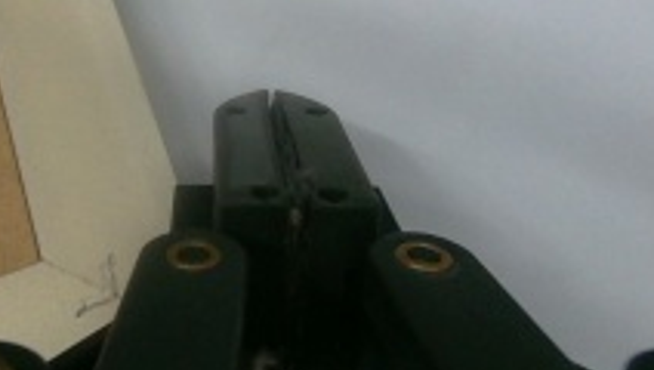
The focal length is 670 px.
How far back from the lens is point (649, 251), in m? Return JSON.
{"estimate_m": 0.127}
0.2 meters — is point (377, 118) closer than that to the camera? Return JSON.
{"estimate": true}
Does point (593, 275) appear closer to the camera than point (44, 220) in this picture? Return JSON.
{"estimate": false}
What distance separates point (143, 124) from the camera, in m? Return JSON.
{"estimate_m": 0.108}
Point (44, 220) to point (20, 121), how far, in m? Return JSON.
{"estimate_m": 0.021}
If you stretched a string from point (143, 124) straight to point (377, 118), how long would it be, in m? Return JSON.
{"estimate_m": 0.046}
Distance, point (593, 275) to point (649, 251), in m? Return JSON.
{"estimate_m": 0.011}
